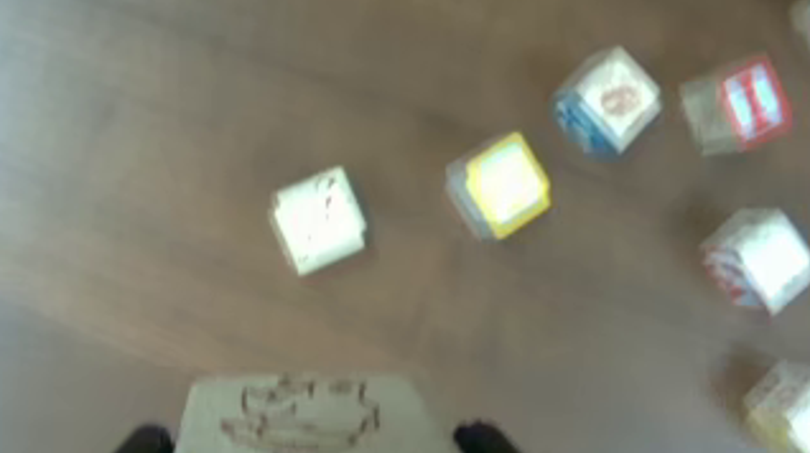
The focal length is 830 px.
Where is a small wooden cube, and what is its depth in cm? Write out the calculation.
Pixel: (610, 100)
Edge pixels: (571, 138), (640, 70)
Span in pixels = sqrt((640 - 571)**2 + (138 - 70)**2) = 97 px
True span ~ 4.4 cm
Depth = focal length * true span / span in pixels = 830 * 4.4 / 97 = 37.6 cm
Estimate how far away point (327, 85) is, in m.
0.378
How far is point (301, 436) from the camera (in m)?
0.088
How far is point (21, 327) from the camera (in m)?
0.353
